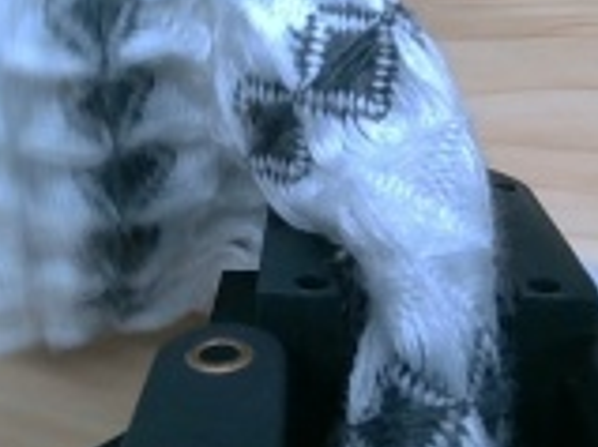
**Find the real distance, not the image one, between point <47, 328> and the cloth at <77, 73>.**
~0.04m.

**Tell me the distance from the viewpoint to the cloth at <77, 73>.**
~0.08m.

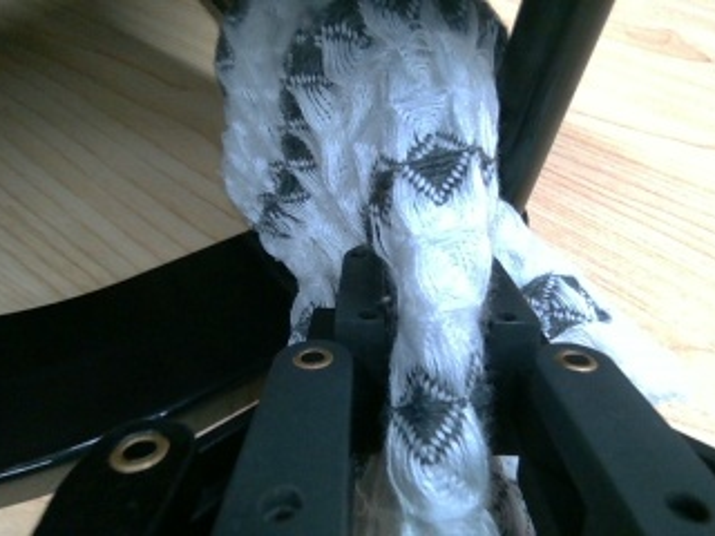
**Find the real distance, not the image one, between point <278, 168> and point <439, 39>.**
~0.04m.

**Tell me the distance from the viewpoint to point <622, 293>.**
~0.13m.

